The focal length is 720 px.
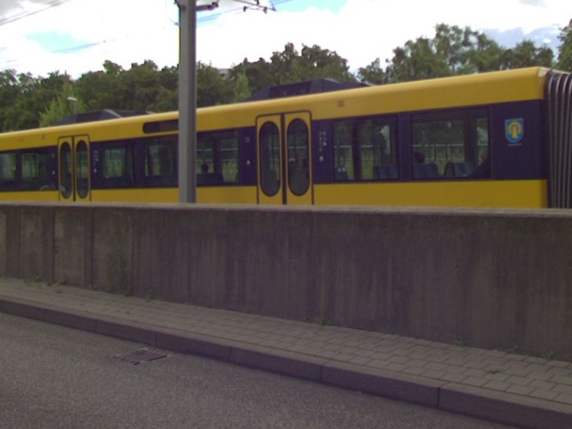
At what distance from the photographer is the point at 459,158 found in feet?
38.9

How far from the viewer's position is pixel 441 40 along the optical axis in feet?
166

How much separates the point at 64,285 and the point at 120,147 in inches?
331

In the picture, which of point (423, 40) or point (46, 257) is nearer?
point (46, 257)

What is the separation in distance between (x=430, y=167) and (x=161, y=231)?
765 cm

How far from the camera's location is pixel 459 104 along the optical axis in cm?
1182

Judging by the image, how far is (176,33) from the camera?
14.5 m

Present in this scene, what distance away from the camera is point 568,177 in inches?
423

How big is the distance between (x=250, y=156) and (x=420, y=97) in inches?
195

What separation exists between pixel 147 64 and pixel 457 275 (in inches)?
2984

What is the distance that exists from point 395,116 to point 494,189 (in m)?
2.14

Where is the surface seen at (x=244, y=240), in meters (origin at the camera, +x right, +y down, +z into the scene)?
(-0.42, 0.25, 7.33)

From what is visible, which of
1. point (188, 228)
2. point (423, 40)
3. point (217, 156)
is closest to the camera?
point (188, 228)

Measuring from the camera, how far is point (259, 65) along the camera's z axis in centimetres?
6177

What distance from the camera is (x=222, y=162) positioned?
15.3m

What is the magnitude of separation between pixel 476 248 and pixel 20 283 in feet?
21.9

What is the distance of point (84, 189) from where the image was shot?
61.6ft

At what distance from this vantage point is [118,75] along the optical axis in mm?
74519

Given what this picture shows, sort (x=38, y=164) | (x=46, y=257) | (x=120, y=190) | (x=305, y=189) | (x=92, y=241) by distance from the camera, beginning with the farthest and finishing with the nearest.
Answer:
(x=38, y=164) → (x=120, y=190) → (x=305, y=189) → (x=46, y=257) → (x=92, y=241)

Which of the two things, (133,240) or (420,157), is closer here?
(133,240)

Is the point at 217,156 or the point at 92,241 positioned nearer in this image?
the point at 92,241

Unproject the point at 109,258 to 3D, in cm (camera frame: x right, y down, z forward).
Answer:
(-215, 51, 880)

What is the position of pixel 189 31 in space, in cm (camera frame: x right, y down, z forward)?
(-198, -365, 1464)
